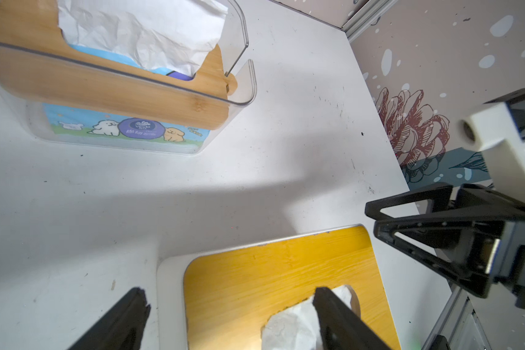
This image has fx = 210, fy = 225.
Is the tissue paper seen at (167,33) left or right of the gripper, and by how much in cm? 5.0 centimetres to the left.
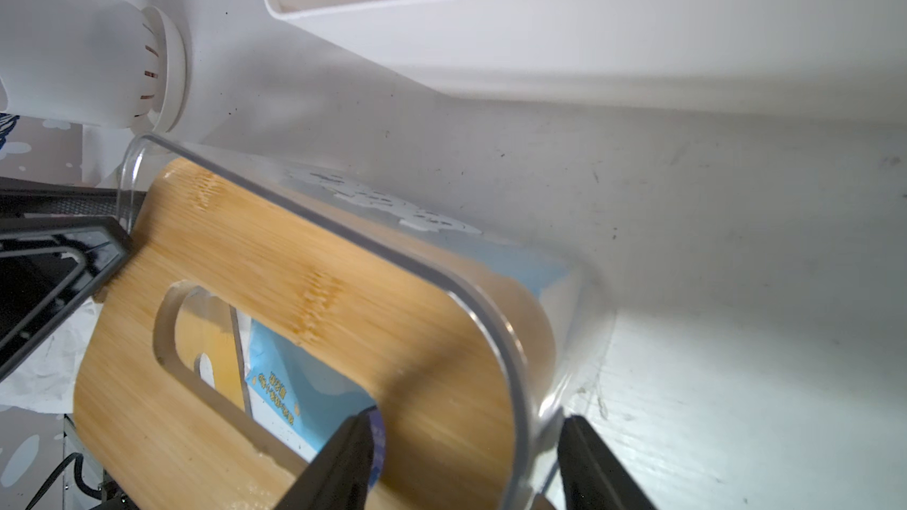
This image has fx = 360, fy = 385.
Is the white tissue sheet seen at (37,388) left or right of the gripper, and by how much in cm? 30.8 centimetres to the left.
